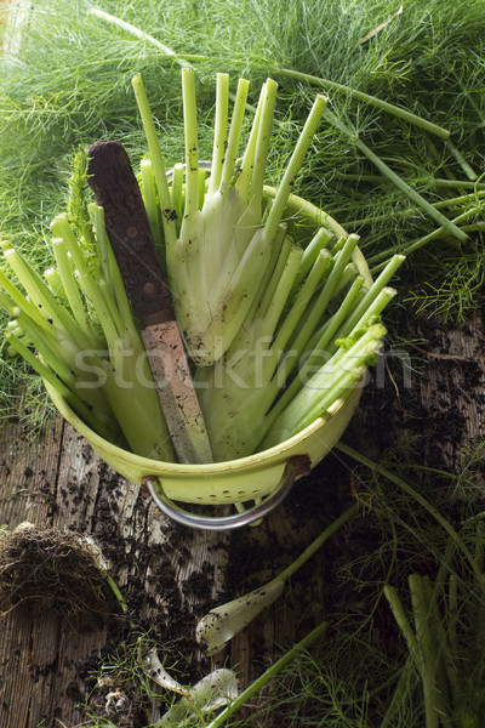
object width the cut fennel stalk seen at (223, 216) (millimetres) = 81
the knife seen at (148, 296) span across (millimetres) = 26
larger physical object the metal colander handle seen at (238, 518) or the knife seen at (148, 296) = knife
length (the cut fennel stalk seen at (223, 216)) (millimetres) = 199
